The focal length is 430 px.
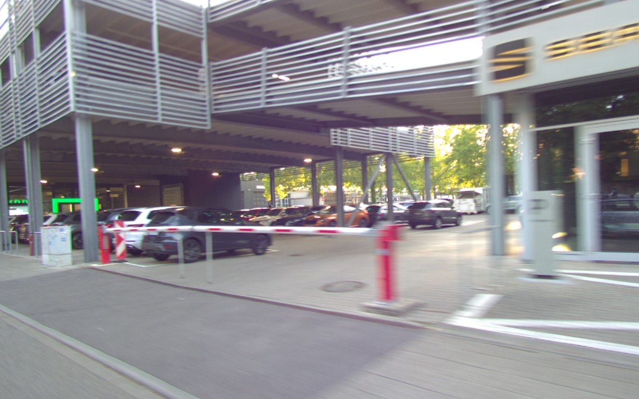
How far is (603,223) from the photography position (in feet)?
25.4

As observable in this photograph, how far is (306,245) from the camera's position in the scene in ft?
54.8

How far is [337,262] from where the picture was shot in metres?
10.5

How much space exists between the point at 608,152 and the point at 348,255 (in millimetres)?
15778

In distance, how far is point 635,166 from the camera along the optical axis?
1973cm

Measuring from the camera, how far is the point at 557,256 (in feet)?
21.4

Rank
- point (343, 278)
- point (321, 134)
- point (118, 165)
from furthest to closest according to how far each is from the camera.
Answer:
point (118, 165), point (321, 134), point (343, 278)

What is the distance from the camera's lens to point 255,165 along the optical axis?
36.7 m

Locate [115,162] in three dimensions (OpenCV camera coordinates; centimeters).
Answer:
(-1355, -238, 2914)

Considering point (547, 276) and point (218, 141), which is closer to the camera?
point (547, 276)

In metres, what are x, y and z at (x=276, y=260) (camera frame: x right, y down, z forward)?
(-1.18, 1.64, 11.79)

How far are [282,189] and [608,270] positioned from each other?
59.4 m

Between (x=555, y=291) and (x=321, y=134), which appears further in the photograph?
(x=321, y=134)

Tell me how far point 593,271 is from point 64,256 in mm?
12901

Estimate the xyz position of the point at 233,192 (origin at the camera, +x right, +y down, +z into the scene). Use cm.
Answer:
(-830, -66, 4179)

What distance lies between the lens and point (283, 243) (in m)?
17.8

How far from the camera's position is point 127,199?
4767 centimetres

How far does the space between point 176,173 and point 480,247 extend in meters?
31.3

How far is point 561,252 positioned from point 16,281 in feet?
39.0

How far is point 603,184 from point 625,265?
1424 millimetres

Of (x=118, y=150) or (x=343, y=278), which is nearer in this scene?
(x=343, y=278)

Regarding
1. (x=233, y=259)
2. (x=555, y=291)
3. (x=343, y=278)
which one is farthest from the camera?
(x=233, y=259)

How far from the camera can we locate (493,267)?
25.5 ft
